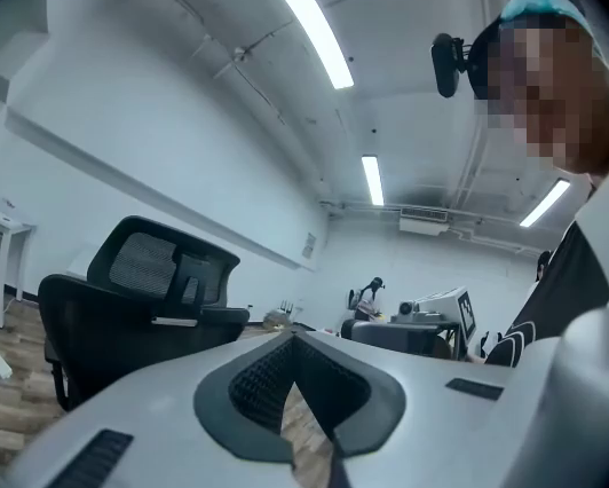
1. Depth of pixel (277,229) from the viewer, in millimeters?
Approximately 2934 mm.
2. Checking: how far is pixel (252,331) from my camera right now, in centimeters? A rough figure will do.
Approximately 269 cm.
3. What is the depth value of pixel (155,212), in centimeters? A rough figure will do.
Approximately 140 cm.
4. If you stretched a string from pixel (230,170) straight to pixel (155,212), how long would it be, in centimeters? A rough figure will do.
Approximately 104 cm.
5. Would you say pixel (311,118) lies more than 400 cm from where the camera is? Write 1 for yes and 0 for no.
0
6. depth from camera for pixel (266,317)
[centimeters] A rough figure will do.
Approximately 317 cm.
